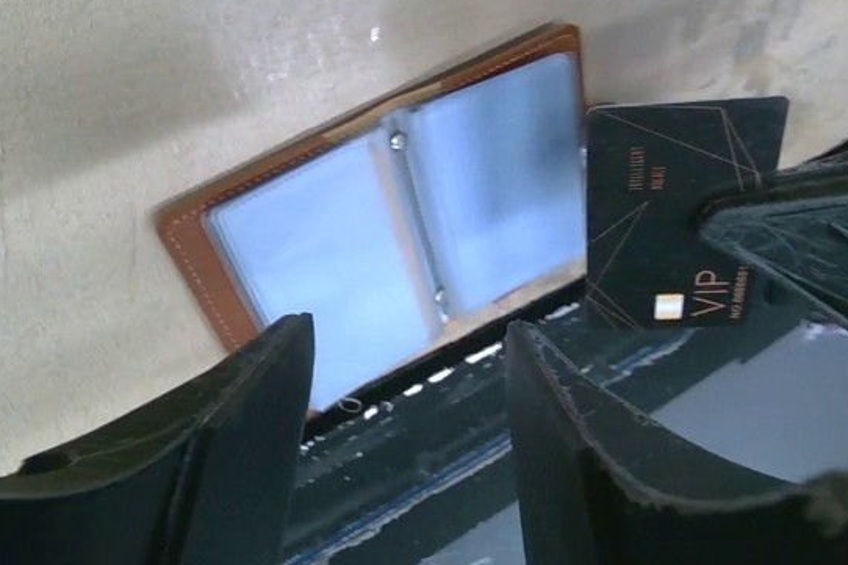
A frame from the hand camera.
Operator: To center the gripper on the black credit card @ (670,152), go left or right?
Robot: Right
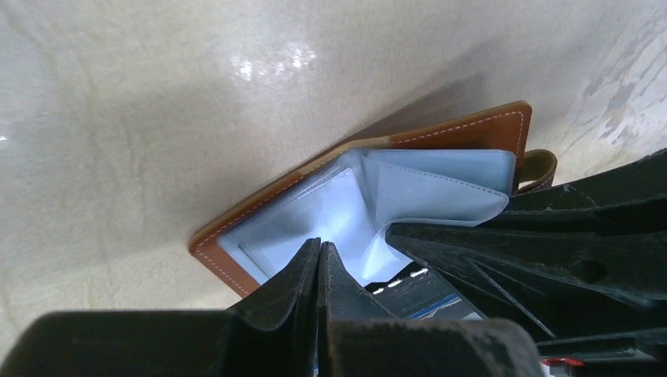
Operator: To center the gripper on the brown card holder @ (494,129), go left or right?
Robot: Right
